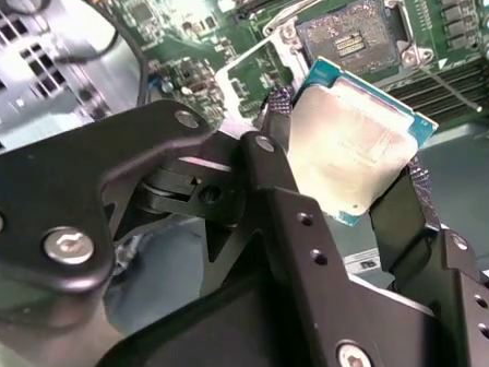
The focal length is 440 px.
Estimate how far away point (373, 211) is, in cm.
15.7
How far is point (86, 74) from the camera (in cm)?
32.9
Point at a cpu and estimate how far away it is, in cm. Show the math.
Pixel: (367, 138)
Edge pixels: (290, 114), (397, 177)
Size in pixels = √((397 − 290)² + (177 − 114)²) = 124 px
Real size ≈ 4.3 cm
Depth = focal length × real size ÷ size in pixels = 440 × 4.3 ÷ 124 = 15.3 cm
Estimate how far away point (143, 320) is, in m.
0.303
